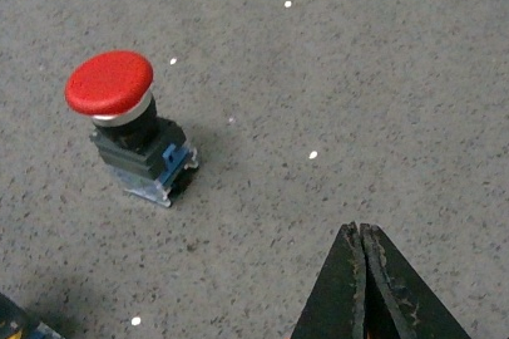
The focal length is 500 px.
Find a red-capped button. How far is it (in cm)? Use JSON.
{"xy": [109, 83], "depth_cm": 22.3}
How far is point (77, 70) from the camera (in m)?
0.232
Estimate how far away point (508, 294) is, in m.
0.216
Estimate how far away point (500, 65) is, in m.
0.313
